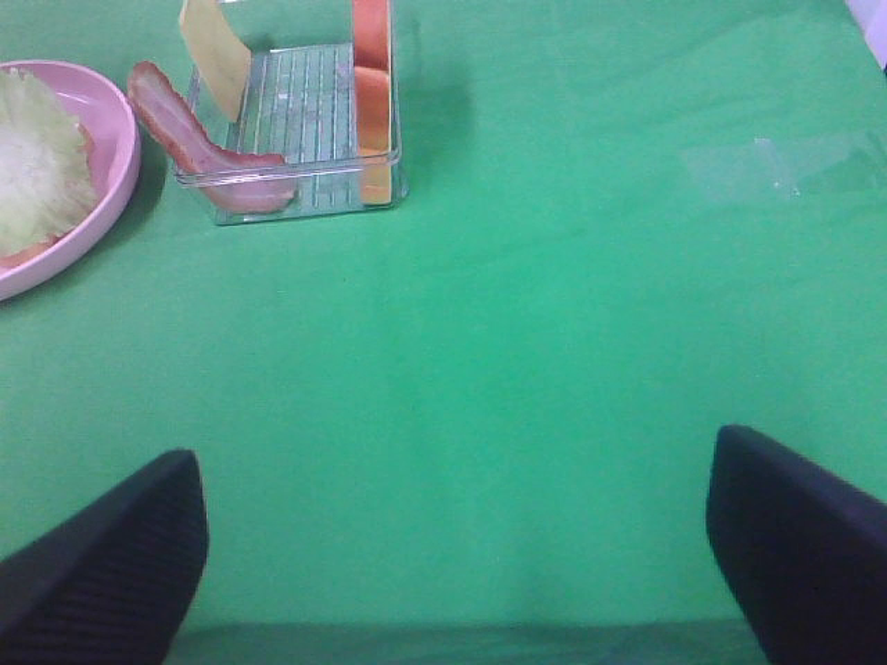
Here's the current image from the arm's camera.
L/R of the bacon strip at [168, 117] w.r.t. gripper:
left
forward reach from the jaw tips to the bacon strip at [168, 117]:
305 millimetres
